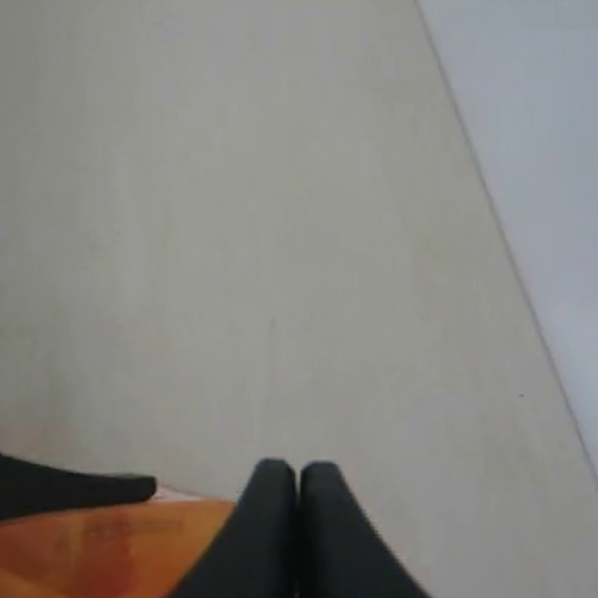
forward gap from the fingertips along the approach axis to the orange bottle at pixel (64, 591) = 0.032 m.
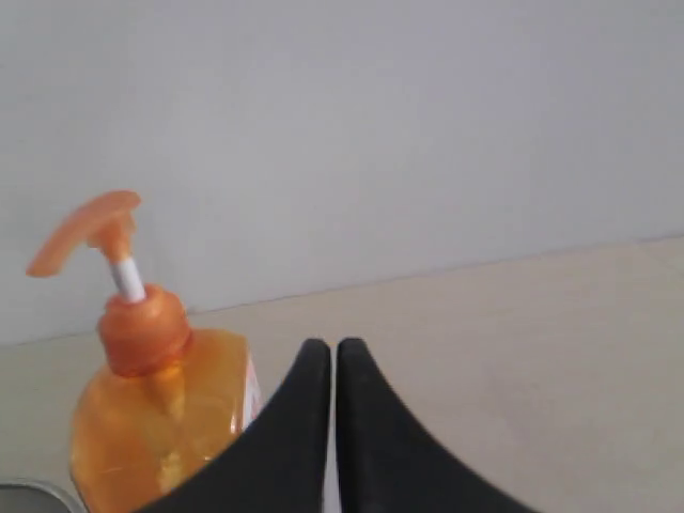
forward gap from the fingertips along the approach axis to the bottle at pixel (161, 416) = 0.084 m.
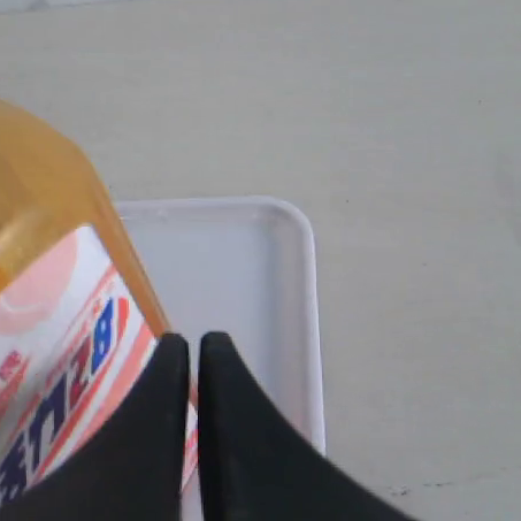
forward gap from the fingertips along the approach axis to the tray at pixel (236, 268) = 0.198 m.
